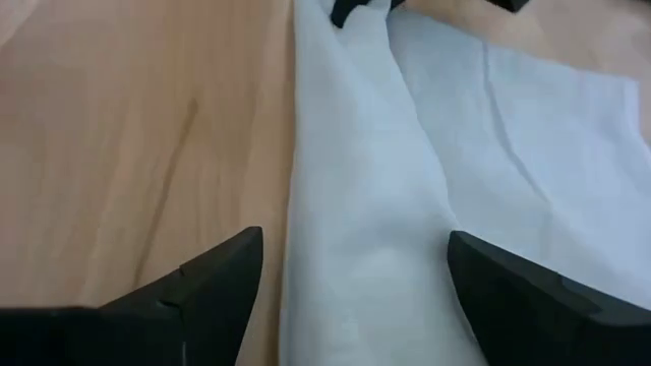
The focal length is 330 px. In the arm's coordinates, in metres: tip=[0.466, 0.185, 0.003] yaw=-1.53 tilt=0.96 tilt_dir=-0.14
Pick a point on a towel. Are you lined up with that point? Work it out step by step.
Towel: pixel (387, 203)
Where the gripper would land, going straight down: (358, 242)
Offset right in the picture ≈ 0.011 m
Offset up in the picture ≈ 0.015 m
Picture right, in the arm's axes = (cos(yaw), sin(yaw)) = (cos(-1.53), sin(-1.53)) = (0.041, -0.999)
Picture up, in the arm's axes = (-sin(yaw), cos(yaw)) = (0.999, 0.041)
Move = offset right · picture right + offset up · picture up = 0.011 · (0.041, -0.999) + 0.015 · (0.999, 0.041) = (0.015, -0.010) m
Goal = tip + move = (0.466, 0.185) + (0.015, -0.010) = (0.481, 0.175) m
Length of the move = √(0.015² + (-0.010)²) = 0.018 m
Lined up (within 0.02 m)? 0.018 < 0.02, so yes
